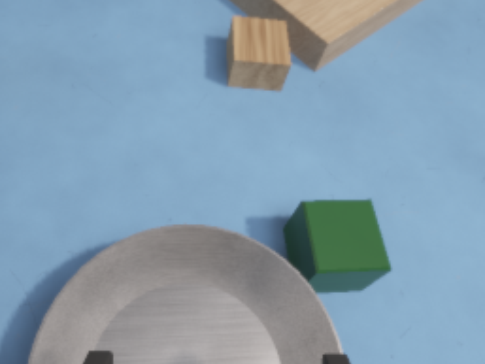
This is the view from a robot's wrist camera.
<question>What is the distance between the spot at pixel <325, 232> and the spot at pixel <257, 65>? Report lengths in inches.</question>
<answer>4.5 inches</answer>
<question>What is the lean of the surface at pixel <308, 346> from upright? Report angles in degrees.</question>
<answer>32°</answer>
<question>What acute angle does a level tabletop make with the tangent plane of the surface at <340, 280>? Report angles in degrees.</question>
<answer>89°</answer>
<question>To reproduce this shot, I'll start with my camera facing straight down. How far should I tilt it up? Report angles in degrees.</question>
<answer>32°</answer>
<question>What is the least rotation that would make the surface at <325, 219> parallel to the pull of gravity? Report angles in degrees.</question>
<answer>90°</answer>
